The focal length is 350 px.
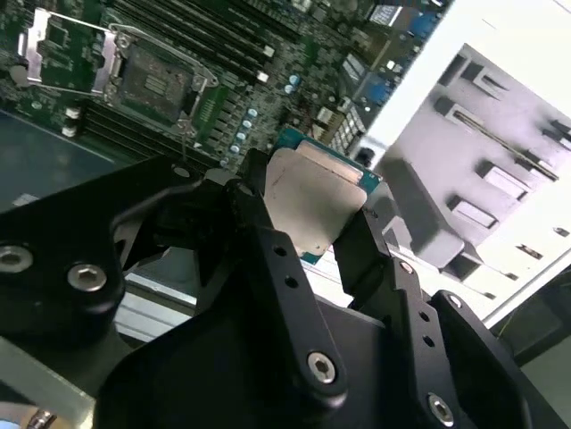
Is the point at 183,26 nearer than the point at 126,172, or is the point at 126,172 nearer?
the point at 126,172

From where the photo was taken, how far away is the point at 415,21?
198 millimetres

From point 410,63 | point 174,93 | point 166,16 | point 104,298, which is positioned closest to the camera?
point 104,298

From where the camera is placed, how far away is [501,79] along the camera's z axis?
320 mm

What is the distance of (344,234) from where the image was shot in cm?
15.4

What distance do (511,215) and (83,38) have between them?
1.581 feet

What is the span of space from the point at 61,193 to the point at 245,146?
290 mm

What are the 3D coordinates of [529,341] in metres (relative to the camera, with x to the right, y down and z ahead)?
(1.191, 0.630, 1.695)

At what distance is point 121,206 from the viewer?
0.083 meters

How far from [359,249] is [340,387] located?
83 millimetres

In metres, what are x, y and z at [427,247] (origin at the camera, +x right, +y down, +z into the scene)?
(0.107, 0.026, 0.262)

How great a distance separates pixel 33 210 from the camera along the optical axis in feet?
0.230

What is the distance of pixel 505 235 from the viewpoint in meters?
0.427

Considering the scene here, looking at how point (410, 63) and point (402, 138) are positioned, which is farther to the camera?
point (402, 138)

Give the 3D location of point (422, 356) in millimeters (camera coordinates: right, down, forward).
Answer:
(31, 33, 79)

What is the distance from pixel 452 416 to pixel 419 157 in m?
0.339

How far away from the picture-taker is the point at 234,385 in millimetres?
62

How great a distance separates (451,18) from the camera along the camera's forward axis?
0.541ft

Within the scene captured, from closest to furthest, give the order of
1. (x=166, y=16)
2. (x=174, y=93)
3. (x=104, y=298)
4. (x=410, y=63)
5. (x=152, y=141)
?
1. (x=104, y=298)
2. (x=410, y=63)
3. (x=166, y=16)
4. (x=174, y=93)
5. (x=152, y=141)

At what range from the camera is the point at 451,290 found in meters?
0.474

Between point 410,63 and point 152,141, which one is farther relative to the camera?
point 152,141

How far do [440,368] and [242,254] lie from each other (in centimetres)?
5.3

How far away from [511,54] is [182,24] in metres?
0.297
